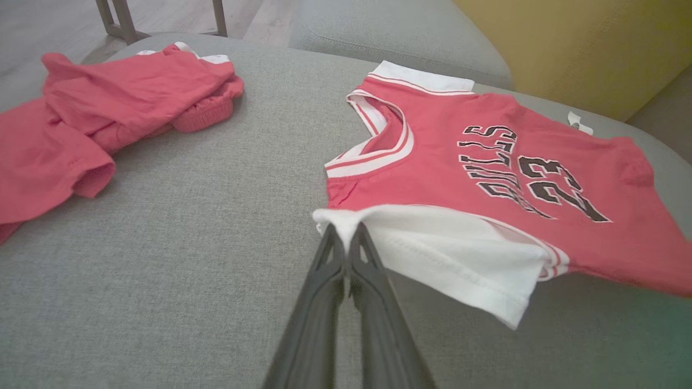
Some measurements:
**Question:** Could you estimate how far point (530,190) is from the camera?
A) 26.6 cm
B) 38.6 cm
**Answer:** A

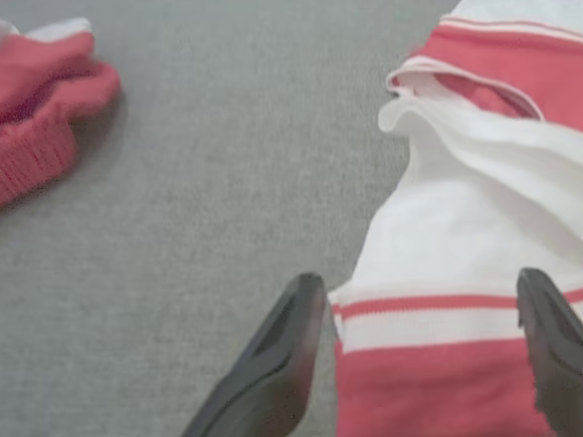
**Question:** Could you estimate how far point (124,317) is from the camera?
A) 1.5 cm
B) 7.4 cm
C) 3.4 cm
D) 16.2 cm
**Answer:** D

